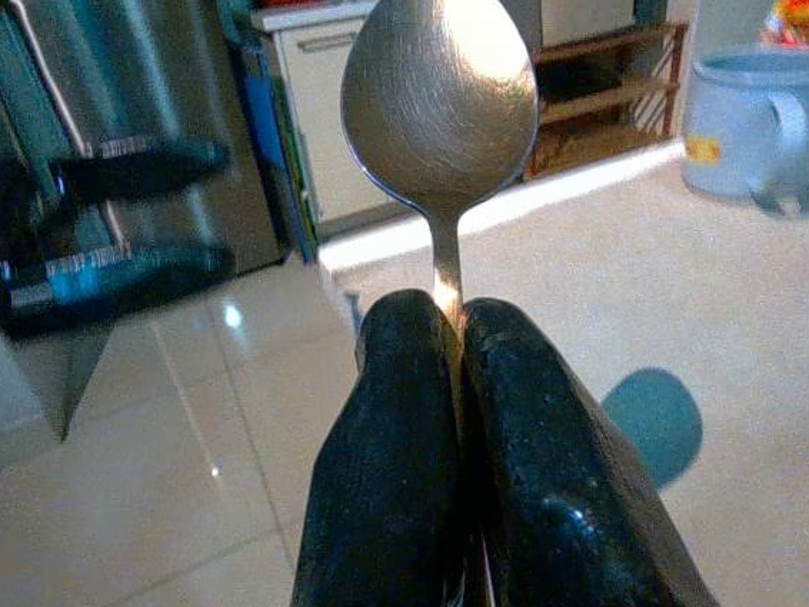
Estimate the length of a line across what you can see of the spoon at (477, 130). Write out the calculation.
Physical size: about 3.9 cm
Edge pixels: (379, 185), (537, 98)
Size in the image = sqrt((537 - 379)^2 + (185 - 98)^2) = 180 px
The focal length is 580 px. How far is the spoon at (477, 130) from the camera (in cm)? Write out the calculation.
Distance from the camera = focal length * physical size / size in the image = 580 * 3.9 / 180 = 12.6 cm
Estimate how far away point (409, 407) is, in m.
0.06
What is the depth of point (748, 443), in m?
0.20
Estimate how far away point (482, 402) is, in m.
0.07
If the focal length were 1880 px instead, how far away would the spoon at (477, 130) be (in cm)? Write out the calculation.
Distance from the camera = focal length * physical size / size in the image = 1880 * 3.9 / 180 = 40.7 cm
